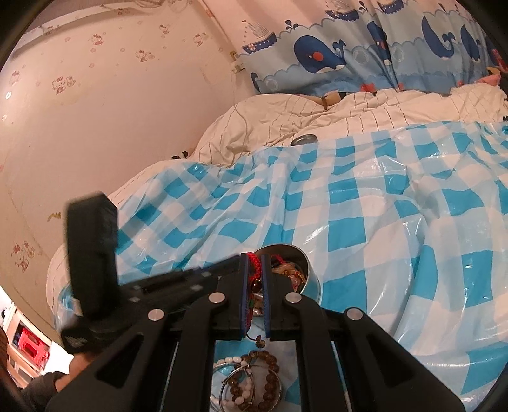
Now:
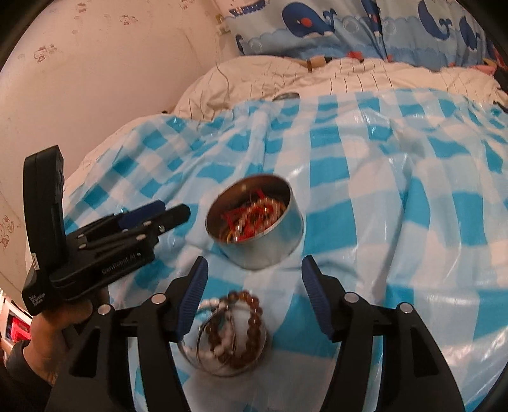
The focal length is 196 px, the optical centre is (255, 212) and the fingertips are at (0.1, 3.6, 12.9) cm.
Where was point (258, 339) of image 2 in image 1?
[274, 393]
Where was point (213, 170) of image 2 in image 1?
[235, 227]
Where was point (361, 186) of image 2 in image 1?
[376, 253]
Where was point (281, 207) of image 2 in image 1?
[300, 276]
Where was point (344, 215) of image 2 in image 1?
[357, 284]
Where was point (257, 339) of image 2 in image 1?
[273, 393]
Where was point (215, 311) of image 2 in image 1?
[237, 368]
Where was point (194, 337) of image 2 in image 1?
[218, 388]
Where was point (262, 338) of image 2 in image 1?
[277, 391]
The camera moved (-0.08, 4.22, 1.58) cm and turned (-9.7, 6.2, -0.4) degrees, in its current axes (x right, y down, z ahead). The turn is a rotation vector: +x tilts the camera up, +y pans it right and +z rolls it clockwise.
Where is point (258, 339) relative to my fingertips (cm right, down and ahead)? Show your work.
Match in image 1: (274, 393)
Lens distortion: too large to triangulate
Estimated depth ≈ 13.6 cm
Right of the camera ≈ 0.3 cm
Down from the camera ≈ 10.4 cm
From the fingertips = (right, down, depth) - fingertips = (0.3, 10.4, 13.6) - (0.1, 3.6, 12.9) = (0.2, 6.8, 0.7) cm
Would the fingertips close on that exact spot? no
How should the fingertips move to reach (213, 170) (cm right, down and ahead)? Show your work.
Match in image 1: (235, 227)
Lens distortion: too large to triangulate
Estimated depth ≈ 33.8 cm
Right of the camera ≈ -7.5 cm
Down from the camera ≈ -7.6 cm
From the fingertips = (right, down, depth) - fingertips = (-7.5, -7.6, 33.8) - (0.1, 3.6, 12.9) = (-7.6, -11.2, 20.9) cm
Would the fingertips close on that exact spot? no
